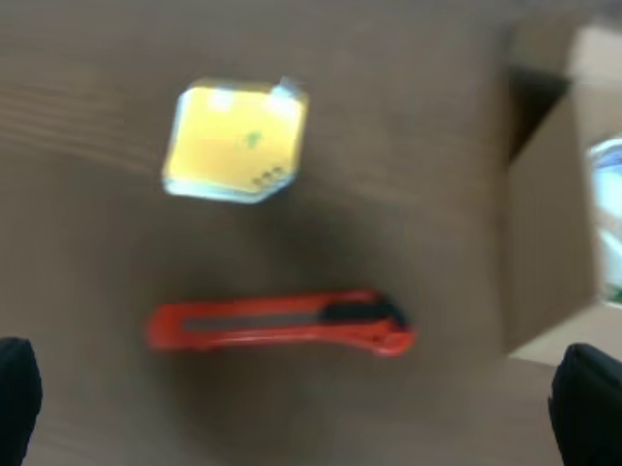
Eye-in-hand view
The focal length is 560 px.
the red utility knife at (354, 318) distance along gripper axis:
18 centimeters
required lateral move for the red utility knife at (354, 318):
right
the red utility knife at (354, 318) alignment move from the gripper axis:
right 3 centimeters and down 14 centimeters
